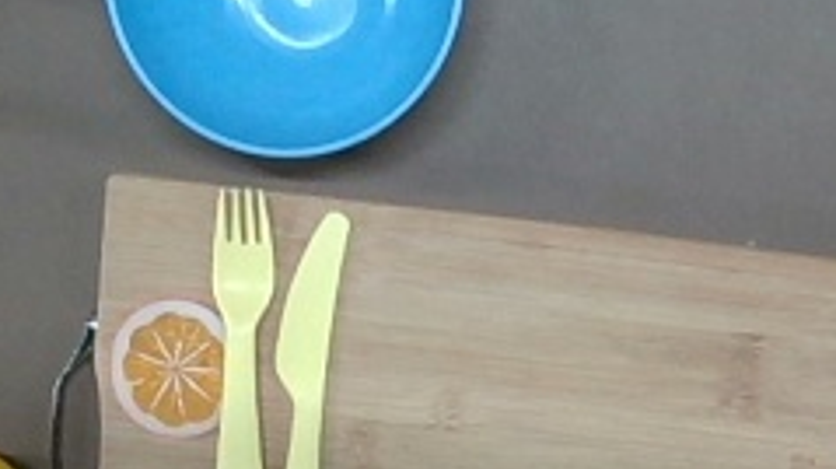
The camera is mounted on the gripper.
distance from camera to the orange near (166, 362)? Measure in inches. Roughly 22.3 inches from the viewpoint.
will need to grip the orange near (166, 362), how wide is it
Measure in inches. roughly 1.9 inches
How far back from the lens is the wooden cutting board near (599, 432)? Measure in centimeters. Depth: 57.6 centimeters.
